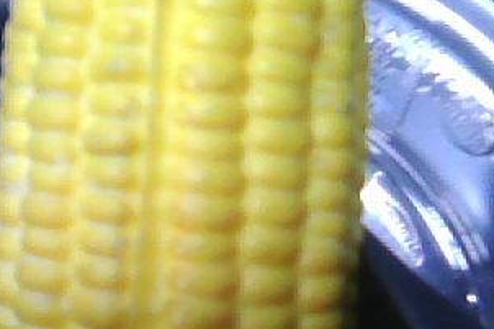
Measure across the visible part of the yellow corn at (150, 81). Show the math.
True span ≈ 4.2 cm
Opposite edges: (3, 72), (366, 95)
Apparent span = sqrt((366 - 3)^2 + (95 - 72)^2) = 364 px
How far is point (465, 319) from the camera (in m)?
0.086
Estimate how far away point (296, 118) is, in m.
0.087
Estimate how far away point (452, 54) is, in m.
0.232
